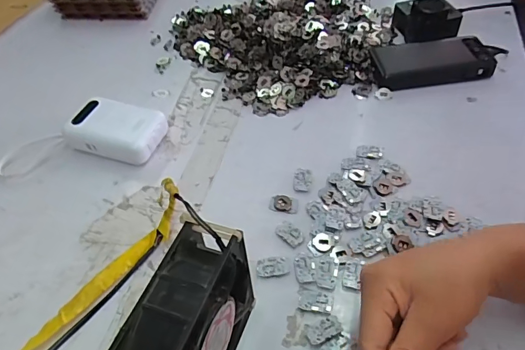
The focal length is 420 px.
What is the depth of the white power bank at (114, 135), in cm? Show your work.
Endpoints: (69, 119), (160, 142)
True span: about 11.0 cm
Span in the image = sqrt((160 - 69)^2 + (142 - 119)^2) = 94 px
Distance from the camera = focal length * true span / span in the image = 420 * 11.0 / 94 = 49.1 cm
